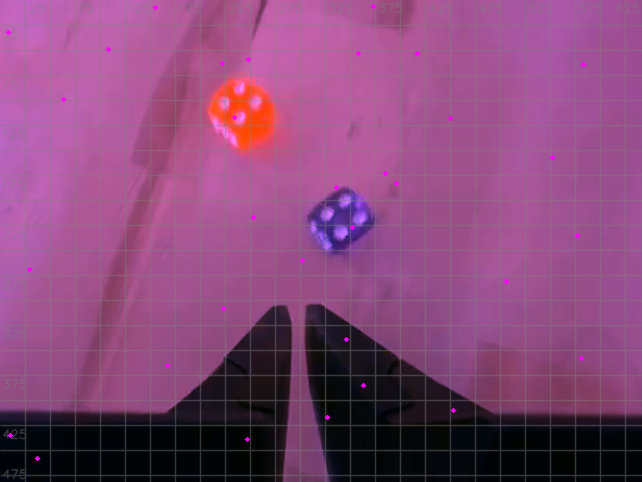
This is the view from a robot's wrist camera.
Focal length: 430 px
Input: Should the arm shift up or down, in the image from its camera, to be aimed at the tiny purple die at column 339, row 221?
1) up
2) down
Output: 1
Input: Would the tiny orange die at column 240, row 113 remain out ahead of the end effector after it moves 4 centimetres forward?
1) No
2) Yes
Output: 1
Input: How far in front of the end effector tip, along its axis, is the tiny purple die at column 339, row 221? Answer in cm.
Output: 1.2 centimetres.
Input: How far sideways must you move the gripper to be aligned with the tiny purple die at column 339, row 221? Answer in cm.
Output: Right: 1.1 centimetres.
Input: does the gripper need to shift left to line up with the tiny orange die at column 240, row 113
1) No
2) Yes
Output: 2
